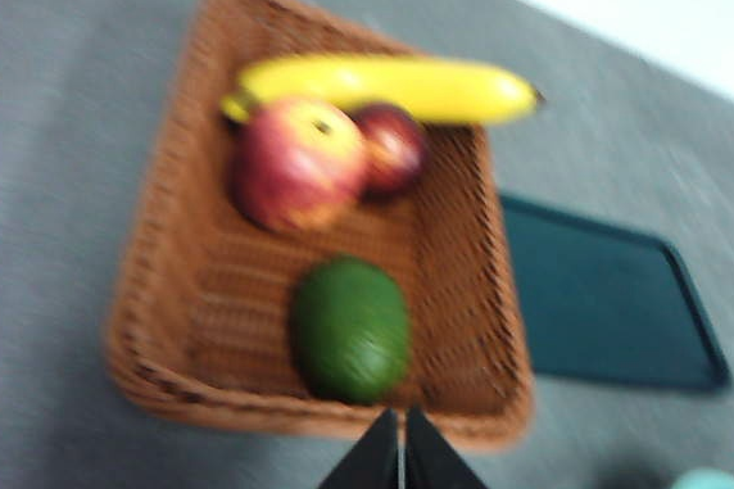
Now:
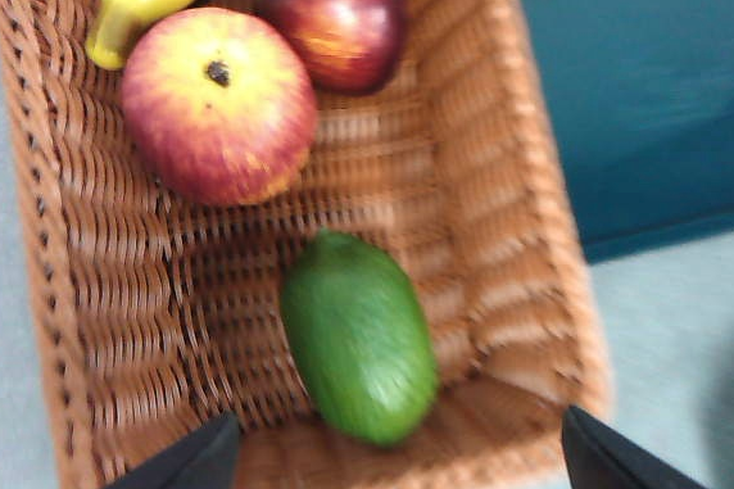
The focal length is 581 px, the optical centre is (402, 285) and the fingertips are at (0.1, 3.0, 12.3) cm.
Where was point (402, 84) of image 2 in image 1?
[404, 215]
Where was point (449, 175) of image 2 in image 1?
[426, 271]
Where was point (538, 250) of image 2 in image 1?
[490, 310]
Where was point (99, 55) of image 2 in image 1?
[230, 109]
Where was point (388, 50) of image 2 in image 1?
[413, 176]
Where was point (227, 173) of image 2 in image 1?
[303, 181]
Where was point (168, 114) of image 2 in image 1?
[283, 134]
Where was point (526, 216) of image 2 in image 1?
[484, 290]
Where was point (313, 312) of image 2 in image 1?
[336, 282]
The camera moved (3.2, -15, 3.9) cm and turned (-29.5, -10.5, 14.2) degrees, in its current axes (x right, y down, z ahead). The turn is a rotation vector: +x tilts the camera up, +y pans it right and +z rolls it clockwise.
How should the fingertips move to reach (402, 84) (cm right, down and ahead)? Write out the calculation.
Match in image 1: (404, 215)
Lens distortion: small
Without the rotation = (404, 215) rotated by (29.5, 10.5, -14.2) degrees = (460, -158)
Disparity in y = -158 - 84 = -242 px
Pixels from centre = -158 - 285 = -443 px
Depth = (focal length · move down - pixels from centre · move ahead) / disparity = (581 · (-15) - (-443) · 3.9) / (-242) = (-8715 - (-1727.7)) / (-242) = -6987.3 / (-242) = 28.9 cm
Right of the camera = (x - centre x) · depth / focal length = (402 - 402) · 28.9 / 581 = 0.0 cm
Down from the camera = (y - centre y) · depth / focal length = (84 - 285) · 28.9 / 581 = -10.0 cm
Offset = (right, down, depth) - fingertips = (0.0, -10.0, 28.9) - (0.1, 3.0, 12.3) = (-0.1, -13.0, 16.6) cm
Would the fingertips close on that exact spot? no
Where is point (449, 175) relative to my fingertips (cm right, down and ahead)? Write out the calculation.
Match in image 1: (426, 271)
Lens distortion: small
Without the rotation = (426, 271) rotated by (29.5, 10.5, -14.2) degrees = (502, -87)
Disparity in y = -87 - 175 = -262 px
Pixels from centre = -87 - 285 = -372 px
Depth = (focal length · move down - pixels from centre · move ahead) / disparity = (581 · (-15) - (-372) · 3.9) / (-262) = (-8715 - (-1450.8)) / (-262) = -7264.2 / (-262) = 27.7 cm
Right of the camera = (x - centre x) · depth / focal length = (449 - 402) · 27.7 / 581 = 2.2 cm
Down from the camera = (y - centre y) · depth / focal length = (175 - 285) · 27.7 / 581 = -5.2 cm
Offset = (right, down, depth) - fingertips = (2.2, -5.2, 27.7) - (0.1, 3.0, 12.3) = (2.1, -8.2, 15.4) cm
Would the fingertips close on that exact spot? no
